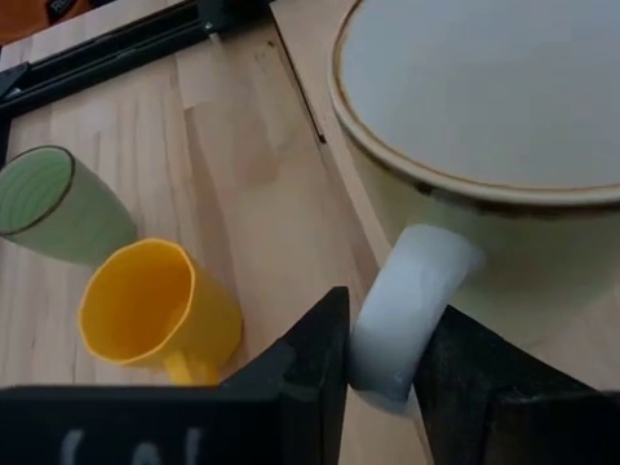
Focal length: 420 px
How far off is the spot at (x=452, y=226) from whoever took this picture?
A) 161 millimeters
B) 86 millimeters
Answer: B
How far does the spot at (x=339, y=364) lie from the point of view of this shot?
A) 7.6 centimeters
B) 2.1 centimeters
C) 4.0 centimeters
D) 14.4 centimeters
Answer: A
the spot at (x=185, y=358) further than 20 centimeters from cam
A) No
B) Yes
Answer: B
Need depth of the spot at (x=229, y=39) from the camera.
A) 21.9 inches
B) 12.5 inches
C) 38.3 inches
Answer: A
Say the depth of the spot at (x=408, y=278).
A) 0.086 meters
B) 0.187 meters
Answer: A
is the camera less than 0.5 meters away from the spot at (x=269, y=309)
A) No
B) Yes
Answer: B
